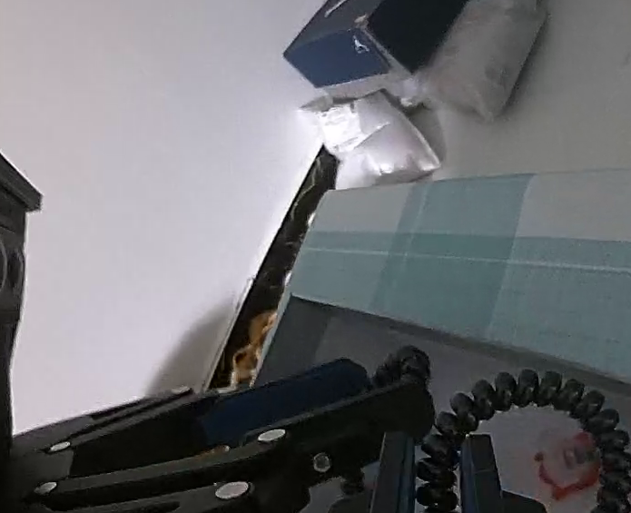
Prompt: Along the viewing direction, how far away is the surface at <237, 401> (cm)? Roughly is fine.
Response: 18 centimeters

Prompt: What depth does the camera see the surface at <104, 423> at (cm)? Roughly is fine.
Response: 18 centimeters

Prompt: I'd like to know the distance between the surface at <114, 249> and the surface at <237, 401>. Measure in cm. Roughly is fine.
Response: 82 centimeters

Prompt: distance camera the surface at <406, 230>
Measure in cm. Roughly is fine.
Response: 29 centimeters

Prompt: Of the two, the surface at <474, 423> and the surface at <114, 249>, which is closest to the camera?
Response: The surface at <474, 423>

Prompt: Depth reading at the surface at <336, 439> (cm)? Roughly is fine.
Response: 13 centimeters

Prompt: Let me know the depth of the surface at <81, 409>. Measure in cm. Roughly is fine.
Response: 91 centimeters

